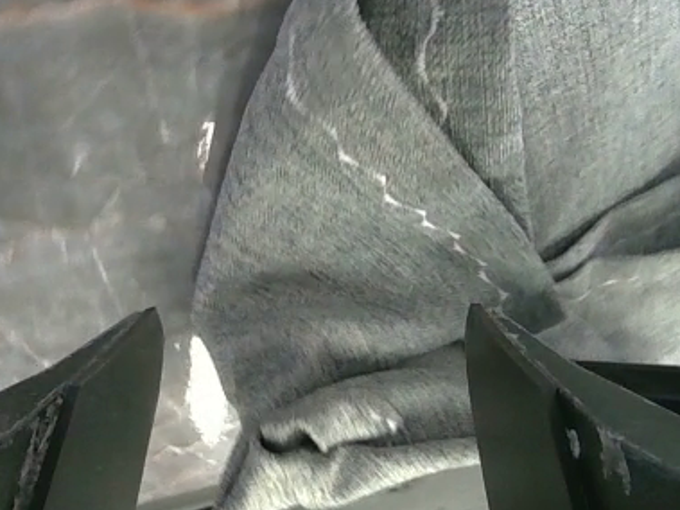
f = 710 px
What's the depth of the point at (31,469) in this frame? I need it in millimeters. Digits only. 82
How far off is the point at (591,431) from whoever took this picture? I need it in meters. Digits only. 0.085
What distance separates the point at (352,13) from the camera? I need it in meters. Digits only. 0.146
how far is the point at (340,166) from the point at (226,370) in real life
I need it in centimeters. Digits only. 7.8
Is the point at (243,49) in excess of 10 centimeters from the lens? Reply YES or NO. YES
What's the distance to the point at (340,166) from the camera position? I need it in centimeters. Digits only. 17.8
